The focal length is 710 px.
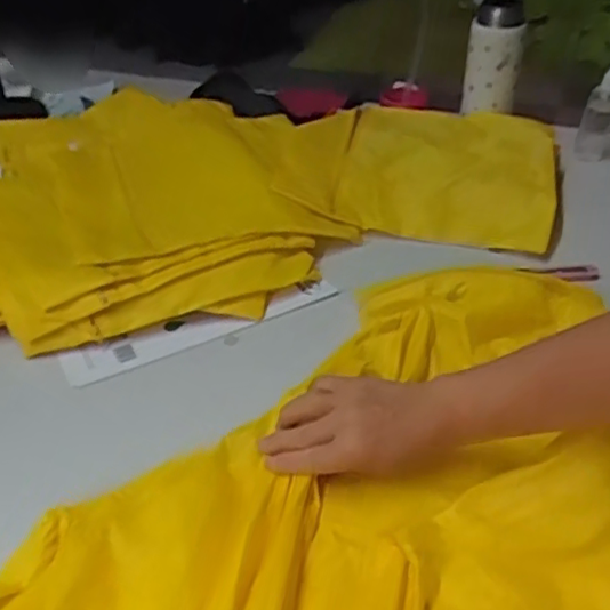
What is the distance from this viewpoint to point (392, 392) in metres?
0.55

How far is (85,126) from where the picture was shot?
93.2 cm

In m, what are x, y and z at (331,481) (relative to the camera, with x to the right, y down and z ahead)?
(0.021, 0.138, 0.555)

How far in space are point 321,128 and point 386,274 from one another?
226mm

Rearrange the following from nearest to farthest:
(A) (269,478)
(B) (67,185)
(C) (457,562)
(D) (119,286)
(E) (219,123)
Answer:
(C) (457,562), (A) (269,478), (D) (119,286), (B) (67,185), (E) (219,123)

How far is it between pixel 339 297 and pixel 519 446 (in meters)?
0.27

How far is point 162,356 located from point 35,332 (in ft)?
0.41

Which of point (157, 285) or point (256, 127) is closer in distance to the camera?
point (157, 285)

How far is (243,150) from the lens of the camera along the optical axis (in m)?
0.91

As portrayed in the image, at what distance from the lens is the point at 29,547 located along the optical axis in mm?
507

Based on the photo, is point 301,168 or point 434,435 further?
point 301,168

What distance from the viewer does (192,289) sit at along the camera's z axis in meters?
0.73

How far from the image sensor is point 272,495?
0.54 meters

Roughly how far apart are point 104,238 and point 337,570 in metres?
0.43

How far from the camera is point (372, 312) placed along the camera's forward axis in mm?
715

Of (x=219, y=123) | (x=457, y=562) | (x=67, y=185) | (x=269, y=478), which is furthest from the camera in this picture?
(x=219, y=123)

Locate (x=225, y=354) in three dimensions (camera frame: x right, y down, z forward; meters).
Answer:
(-0.080, 0.050, 0.711)

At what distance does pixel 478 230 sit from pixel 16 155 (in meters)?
0.58

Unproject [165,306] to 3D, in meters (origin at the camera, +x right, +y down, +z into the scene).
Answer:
(-0.140, 0.002, 0.706)

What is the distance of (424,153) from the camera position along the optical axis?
92.8 centimetres

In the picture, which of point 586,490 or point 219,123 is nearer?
point 586,490

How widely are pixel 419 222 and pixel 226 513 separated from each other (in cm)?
46.7

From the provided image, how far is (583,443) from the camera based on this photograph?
52.5 cm
